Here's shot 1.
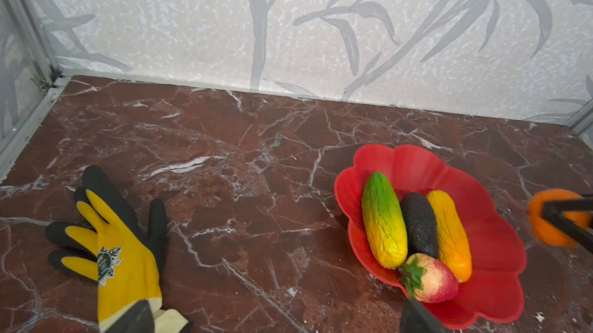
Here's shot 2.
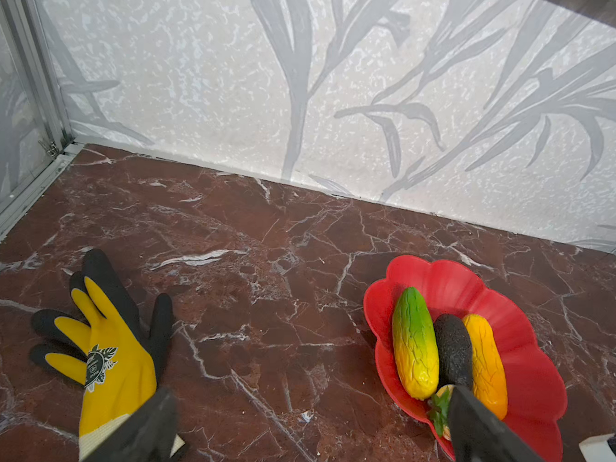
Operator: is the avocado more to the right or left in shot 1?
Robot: Right
